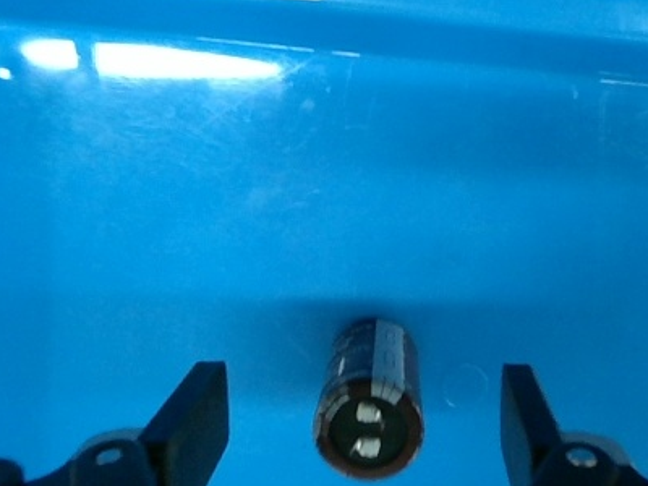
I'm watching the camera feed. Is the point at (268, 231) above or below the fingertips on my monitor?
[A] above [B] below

A

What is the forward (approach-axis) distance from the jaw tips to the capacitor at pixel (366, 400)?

10 millimetres

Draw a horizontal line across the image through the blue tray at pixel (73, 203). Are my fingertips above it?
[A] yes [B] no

B

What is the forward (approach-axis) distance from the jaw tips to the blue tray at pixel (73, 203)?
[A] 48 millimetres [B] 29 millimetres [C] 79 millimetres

A

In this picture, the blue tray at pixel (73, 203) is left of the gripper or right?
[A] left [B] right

A

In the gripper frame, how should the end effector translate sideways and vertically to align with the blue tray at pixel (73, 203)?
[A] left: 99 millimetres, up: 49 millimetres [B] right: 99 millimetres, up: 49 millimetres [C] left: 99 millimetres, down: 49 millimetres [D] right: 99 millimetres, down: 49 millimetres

A

